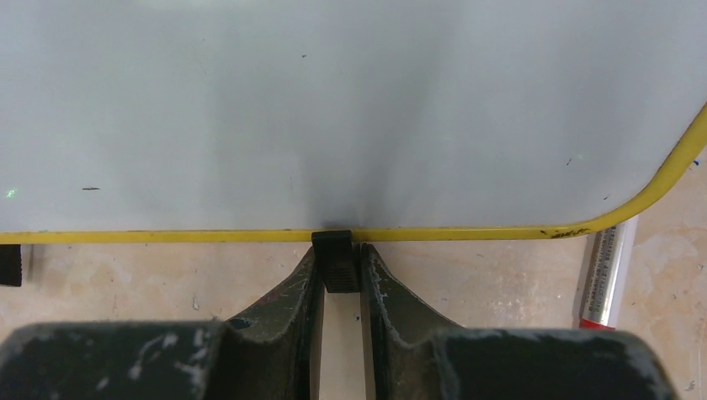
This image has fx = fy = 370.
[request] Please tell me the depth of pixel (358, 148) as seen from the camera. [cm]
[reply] about 9.4 cm
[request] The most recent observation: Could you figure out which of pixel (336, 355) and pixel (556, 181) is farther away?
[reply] pixel (336, 355)
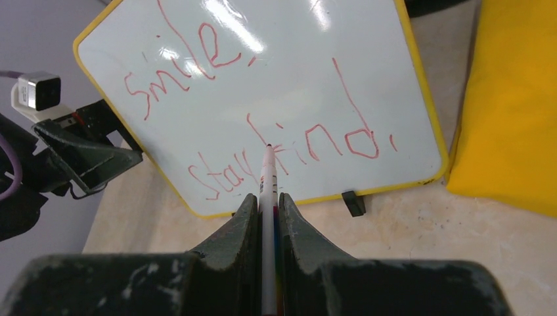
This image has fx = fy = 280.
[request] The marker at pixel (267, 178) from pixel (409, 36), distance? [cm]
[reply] about 14.8 cm
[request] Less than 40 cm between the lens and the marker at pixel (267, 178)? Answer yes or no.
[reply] yes
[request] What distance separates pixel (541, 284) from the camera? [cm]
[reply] about 22.4 cm
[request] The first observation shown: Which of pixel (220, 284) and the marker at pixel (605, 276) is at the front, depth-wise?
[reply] the marker at pixel (605, 276)
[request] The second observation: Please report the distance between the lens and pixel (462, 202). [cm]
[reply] about 26.8 cm
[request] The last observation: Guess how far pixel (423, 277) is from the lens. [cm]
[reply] about 3.2 cm
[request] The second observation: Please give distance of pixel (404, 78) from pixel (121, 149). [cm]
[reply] about 32.9 cm
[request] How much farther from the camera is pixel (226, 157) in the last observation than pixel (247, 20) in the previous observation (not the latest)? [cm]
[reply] 27.7 cm
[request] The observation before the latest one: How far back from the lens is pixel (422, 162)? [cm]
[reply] about 9.7 cm
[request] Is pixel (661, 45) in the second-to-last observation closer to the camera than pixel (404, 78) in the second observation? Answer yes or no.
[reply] yes
